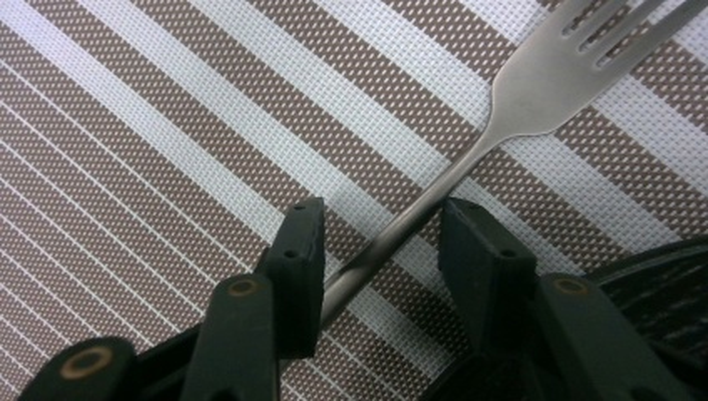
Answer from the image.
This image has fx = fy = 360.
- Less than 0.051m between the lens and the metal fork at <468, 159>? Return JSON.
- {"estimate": false}
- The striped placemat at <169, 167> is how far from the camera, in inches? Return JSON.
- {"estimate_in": 4.9}
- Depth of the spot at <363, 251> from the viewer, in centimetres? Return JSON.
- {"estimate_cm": 11.4}
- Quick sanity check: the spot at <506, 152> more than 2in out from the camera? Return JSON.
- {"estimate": true}
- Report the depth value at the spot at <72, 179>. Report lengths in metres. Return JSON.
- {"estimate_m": 0.132}
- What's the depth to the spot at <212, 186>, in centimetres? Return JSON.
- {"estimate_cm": 12.2}
